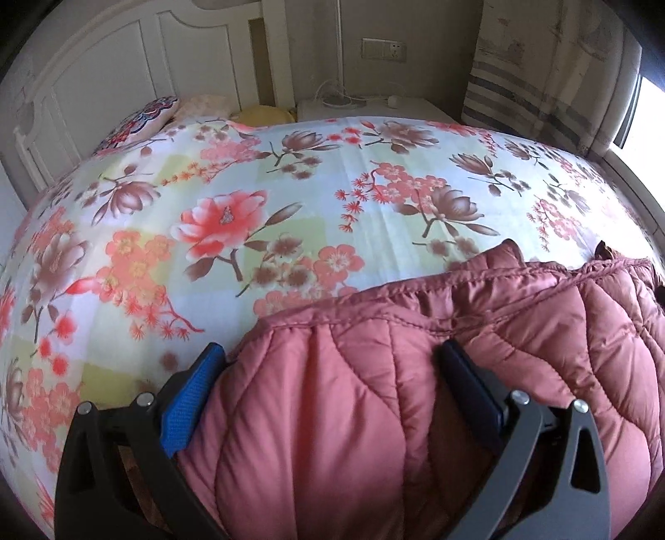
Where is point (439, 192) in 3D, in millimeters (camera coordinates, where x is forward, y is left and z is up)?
(205, -95, 73)

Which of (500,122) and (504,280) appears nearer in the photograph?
(504,280)

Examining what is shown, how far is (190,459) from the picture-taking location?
0.07 m

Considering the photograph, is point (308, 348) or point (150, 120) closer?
point (308, 348)

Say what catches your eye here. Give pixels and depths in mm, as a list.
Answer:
- pink quilted jacket (416, 395): 95 mm

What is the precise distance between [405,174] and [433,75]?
0.97 meters

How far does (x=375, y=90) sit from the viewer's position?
2.660 ft

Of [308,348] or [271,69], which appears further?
[271,69]

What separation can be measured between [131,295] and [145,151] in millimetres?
184

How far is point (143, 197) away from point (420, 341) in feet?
0.81

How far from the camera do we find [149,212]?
177 millimetres

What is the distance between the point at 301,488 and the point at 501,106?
98.9 cm

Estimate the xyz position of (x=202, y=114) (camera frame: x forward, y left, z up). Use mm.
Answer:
(618, 407, 506)

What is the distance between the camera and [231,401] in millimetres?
89

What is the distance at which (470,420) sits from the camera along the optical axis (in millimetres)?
73

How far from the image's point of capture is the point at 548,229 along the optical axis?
18.1 centimetres

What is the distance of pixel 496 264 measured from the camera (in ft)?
0.45

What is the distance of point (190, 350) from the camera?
13.1 cm
